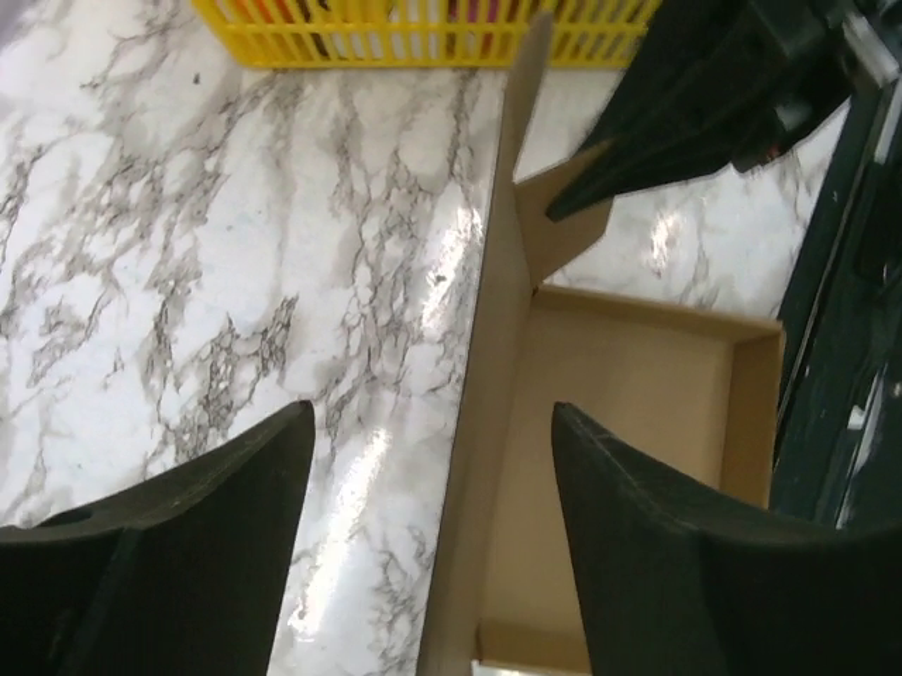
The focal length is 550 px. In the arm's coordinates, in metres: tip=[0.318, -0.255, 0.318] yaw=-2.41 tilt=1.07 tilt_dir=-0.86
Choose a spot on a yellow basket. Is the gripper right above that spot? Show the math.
Yellow basket: at (268, 34)
Where the gripper would land: (437, 439)
Gap right in the image ≈ -0.128 m
Gap up in the image ≈ 0.302 m
Image right, in the arm's axes = (cos(yaw), sin(yaw)) = (cos(-2.41), sin(-2.41)) = (-0.744, -0.668)
Image up, in the arm's axes = (-sin(yaw), cos(yaw)) = (0.668, -0.744)
Move = gap right · image right + gap up · image up = -0.128 · (-0.744, -0.668) + 0.302 · (0.668, -0.744) = (0.297, -0.139) m
Target = tip + move = (0.318, -0.255) + (0.297, -0.139) = (0.615, -0.394) m
Length of the move = √(0.297² + (-0.139)²) = 0.328 m
Lined up (within 0.02 m)? 0.328 ≥ 0.02, so no
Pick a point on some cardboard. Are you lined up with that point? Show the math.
Cardboard: at (681, 380)
Where the gripper would land: (437, 439)
Gap right in the image ≈ 0.200 m
Gap up in the image ≈ 0.046 m
Image right, in the arm's axes = (cos(yaw), sin(yaw)) = (cos(-2.41), sin(-2.41)) = (-0.744, -0.668)
Image up, in the arm's axes = (-sin(yaw), cos(yaw)) = (0.668, -0.744)
Move = gap right · image right + gap up · image up = 0.200 · (-0.744, -0.668) + 0.046 · (0.668, -0.744) = (-0.118, -0.168) m
Target = tip + move = (0.318, -0.255) + (-0.118, -0.168) = (0.200, -0.423) m
Length of the move = √((-0.118)² + (-0.168)²) = 0.205 m
Lined up (within 0.02 m)? 0.205 ≥ 0.02, so no
